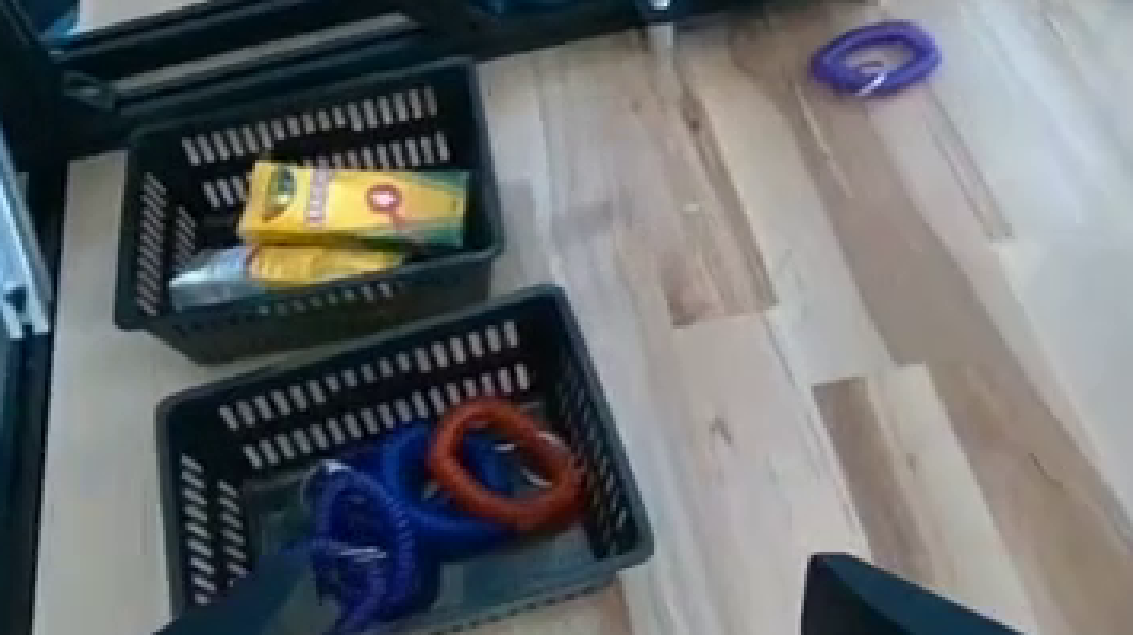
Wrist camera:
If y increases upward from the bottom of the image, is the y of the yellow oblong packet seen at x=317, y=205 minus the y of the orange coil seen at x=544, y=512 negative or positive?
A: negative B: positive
B: positive
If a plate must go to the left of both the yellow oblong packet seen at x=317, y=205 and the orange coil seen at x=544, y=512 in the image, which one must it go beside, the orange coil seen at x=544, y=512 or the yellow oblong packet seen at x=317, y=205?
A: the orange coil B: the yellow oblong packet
B: the yellow oblong packet
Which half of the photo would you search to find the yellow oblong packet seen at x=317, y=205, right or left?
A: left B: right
A: left
